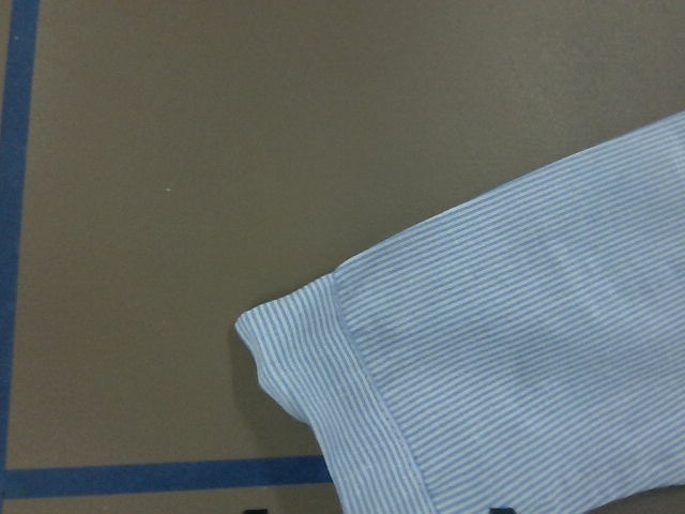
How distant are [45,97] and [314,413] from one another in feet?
0.519

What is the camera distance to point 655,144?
223 millimetres

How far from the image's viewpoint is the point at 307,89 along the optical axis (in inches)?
8.11

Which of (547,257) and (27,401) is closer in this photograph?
(27,401)

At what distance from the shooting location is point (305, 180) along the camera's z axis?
0.201 m

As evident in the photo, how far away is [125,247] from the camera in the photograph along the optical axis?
189 mm

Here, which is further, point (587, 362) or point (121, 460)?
point (587, 362)

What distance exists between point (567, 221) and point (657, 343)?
64 millimetres

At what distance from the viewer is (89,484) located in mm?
177

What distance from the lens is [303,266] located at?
0.647ft

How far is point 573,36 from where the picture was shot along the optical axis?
227 millimetres

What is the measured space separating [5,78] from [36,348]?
104mm

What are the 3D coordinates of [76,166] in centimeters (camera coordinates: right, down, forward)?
(-10.2, -3.6, 19.0)

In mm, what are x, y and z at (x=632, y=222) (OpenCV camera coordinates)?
(125, -16, 215)

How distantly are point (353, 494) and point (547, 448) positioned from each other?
7.6cm

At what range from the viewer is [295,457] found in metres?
0.188

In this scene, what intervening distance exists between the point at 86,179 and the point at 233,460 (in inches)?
4.72

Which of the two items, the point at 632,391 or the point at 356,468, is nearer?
the point at 356,468

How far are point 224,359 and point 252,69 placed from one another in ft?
0.384

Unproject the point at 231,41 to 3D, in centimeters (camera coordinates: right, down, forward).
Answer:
(-4.6, -9.0, 20.4)

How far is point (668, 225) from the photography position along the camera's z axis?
0.714 feet
